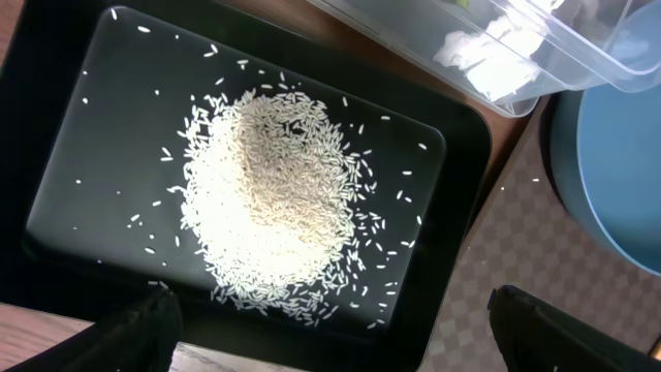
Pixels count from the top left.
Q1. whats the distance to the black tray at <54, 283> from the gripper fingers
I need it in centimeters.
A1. 19.7 cm

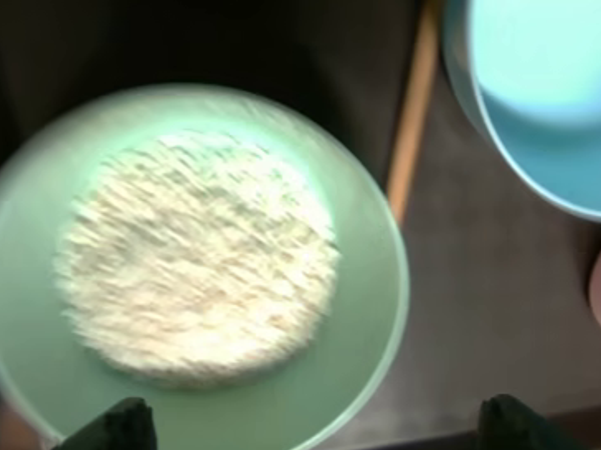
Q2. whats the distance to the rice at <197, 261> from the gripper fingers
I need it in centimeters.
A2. 10.8 cm

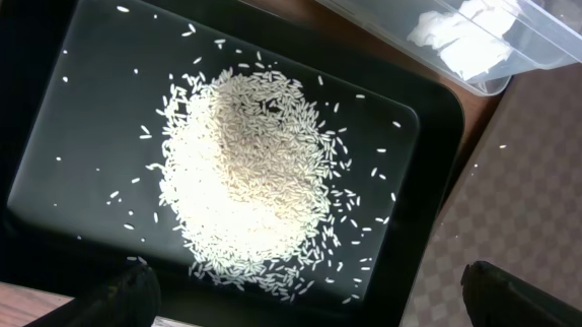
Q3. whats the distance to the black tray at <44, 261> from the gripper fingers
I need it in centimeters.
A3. 19.4 cm

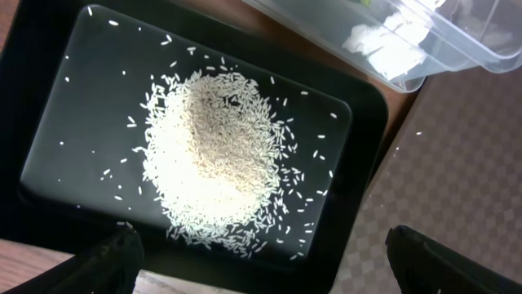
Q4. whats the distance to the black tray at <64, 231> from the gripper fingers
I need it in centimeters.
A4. 18.6 cm

